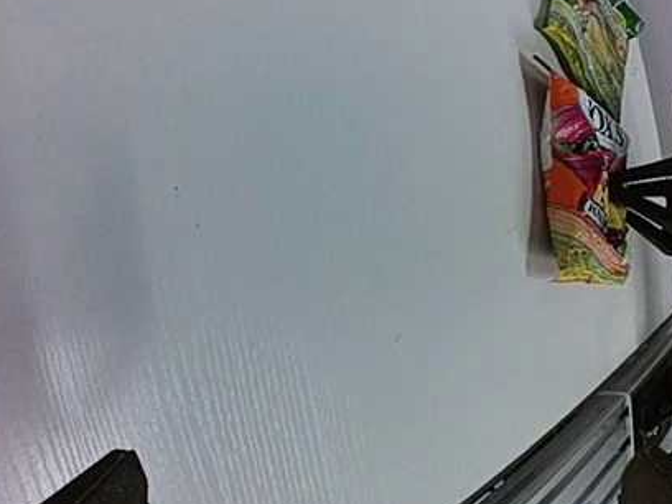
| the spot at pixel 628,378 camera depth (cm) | 45 |
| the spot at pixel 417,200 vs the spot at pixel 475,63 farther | spot at pixel 475,63 |
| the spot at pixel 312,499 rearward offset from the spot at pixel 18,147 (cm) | 7 |
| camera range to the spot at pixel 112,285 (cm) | 18 |
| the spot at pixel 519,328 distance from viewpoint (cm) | 35 |
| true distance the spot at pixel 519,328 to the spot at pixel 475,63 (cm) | 17 |
